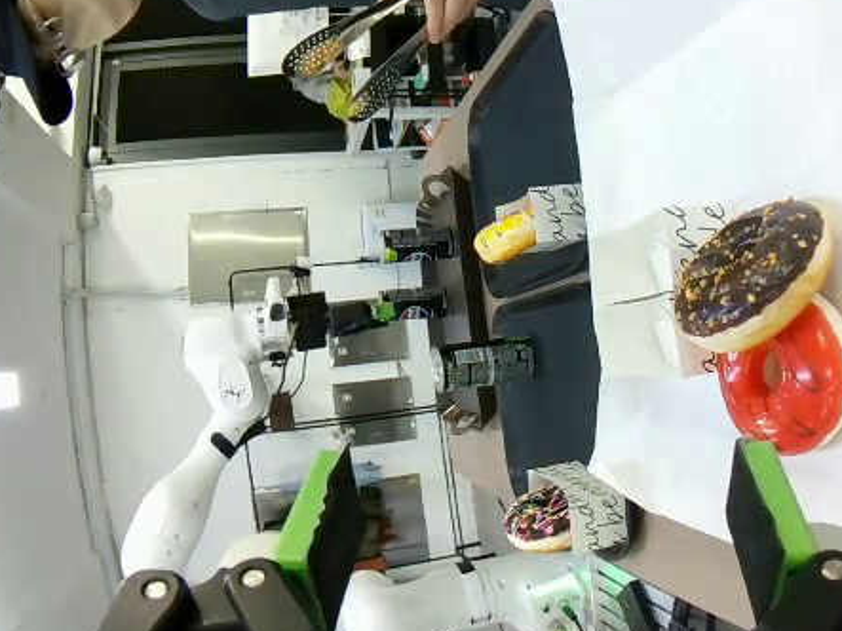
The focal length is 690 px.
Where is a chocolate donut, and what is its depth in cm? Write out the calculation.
Pixel: (749, 263)
Endpoints: (689, 341), (820, 210)
Apparent span = √((820 - 689)² + (341 - 210)²) = 185 px
Actual span ≈ 9.2 cm
Distance = focal length × actual span / apparent span = 690 × 9.2 / 185 = 34.3 cm
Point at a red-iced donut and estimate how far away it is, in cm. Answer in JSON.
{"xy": [791, 373], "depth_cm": 32.6}
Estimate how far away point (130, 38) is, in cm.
379.7
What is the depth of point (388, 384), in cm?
394.7
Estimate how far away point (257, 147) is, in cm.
402.8
